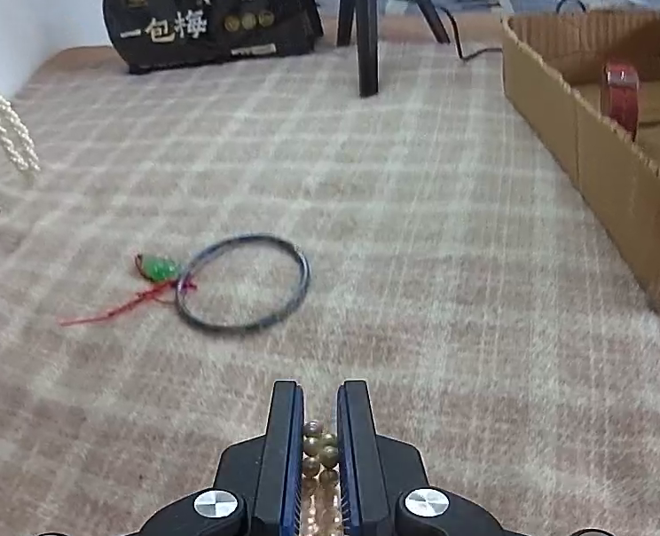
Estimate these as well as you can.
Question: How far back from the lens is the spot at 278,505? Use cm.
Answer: 7.6 cm.

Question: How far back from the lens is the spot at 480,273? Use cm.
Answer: 25.9 cm.

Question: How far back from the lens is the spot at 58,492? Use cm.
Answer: 20.0 cm.

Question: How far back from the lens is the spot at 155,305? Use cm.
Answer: 27.8 cm.

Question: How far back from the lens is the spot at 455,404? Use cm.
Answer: 20.8 cm.

